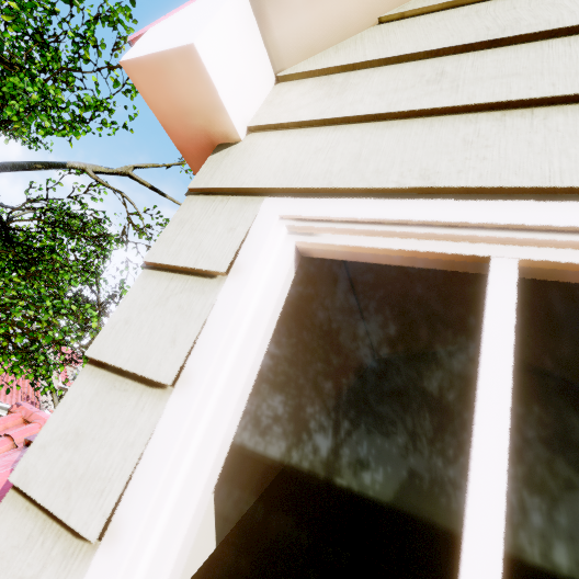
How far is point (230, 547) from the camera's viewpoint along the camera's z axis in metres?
2.24

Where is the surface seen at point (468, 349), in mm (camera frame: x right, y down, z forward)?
(2090, 694, 4263)

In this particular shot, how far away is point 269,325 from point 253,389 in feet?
1.98

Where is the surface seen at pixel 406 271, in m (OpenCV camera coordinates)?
(0.75, -0.12, 2.32)

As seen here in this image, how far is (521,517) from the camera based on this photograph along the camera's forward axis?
510cm

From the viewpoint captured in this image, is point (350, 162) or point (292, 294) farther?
point (292, 294)

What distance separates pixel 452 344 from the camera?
3.68 meters

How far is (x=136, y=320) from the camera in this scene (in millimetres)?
760

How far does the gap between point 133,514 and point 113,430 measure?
149 millimetres

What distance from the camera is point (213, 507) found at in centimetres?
112

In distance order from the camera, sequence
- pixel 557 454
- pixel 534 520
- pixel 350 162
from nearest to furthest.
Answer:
pixel 350 162, pixel 557 454, pixel 534 520

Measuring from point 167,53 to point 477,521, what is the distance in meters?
1.09

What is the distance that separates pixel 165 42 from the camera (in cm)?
86

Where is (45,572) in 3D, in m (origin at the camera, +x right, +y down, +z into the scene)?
(-0.38, 0.44, 0.55)

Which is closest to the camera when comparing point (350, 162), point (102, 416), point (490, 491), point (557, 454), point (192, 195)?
point (490, 491)

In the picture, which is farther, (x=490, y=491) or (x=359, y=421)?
(x=359, y=421)

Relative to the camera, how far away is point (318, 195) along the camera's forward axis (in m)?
0.80

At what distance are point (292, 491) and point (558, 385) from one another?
329 centimetres

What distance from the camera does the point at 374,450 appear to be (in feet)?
19.1

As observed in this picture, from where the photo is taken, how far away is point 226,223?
839mm

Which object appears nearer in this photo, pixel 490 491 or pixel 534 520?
pixel 490 491

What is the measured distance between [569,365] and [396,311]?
1564 mm

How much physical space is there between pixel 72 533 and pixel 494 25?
1.43m
